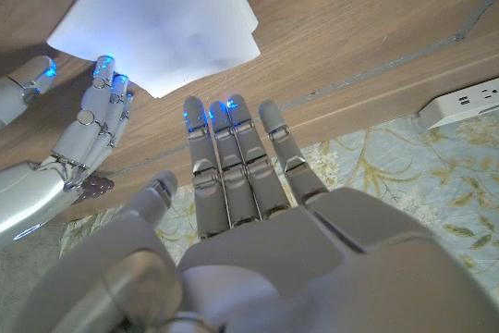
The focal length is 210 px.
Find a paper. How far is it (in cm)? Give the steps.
Pixel: (175, 41)
Opposite edges: (55, 48), (258, 48)
Size in the image = 258 - 55 = 203 px
True size ~ 17.7 cm
Distance = focal length * true size / size in the image = 210 * 17.7 / 203 = 18.3 cm
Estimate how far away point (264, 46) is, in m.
0.22
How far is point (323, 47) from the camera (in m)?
0.23
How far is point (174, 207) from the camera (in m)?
0.71
